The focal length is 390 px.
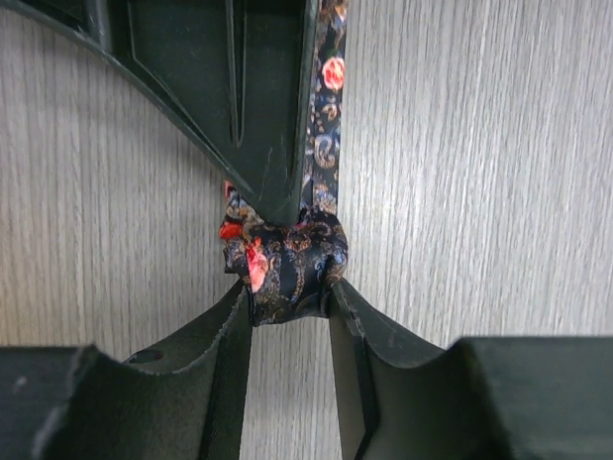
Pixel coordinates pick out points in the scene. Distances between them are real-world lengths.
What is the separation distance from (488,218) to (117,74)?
17.0 cm

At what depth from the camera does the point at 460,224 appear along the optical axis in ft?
0.57

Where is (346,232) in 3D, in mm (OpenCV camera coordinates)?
(17, 1, 171)

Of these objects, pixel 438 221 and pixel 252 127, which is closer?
pixel 252 127

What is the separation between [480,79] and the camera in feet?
0.56

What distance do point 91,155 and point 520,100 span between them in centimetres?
18.6

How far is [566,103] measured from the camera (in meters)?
0.17

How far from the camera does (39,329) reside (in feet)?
0.54

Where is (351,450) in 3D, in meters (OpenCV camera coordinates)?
(0.010, 0.048, 0.084)

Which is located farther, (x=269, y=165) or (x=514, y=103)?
(x=514, y=103)

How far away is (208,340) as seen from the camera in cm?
8.4

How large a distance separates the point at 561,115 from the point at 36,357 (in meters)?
0.21

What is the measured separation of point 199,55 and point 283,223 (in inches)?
2.38

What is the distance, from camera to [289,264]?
13.3cm

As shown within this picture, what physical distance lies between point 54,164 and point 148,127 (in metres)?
0.04

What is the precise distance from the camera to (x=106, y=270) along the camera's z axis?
16.4 cm

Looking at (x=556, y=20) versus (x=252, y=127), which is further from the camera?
(x=556, y=20)

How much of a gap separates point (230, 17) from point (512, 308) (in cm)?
16.9

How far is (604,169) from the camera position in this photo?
0.584 ft

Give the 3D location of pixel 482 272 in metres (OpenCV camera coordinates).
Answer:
(0.081, 0.019, 0.178)

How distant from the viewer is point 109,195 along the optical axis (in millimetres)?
161
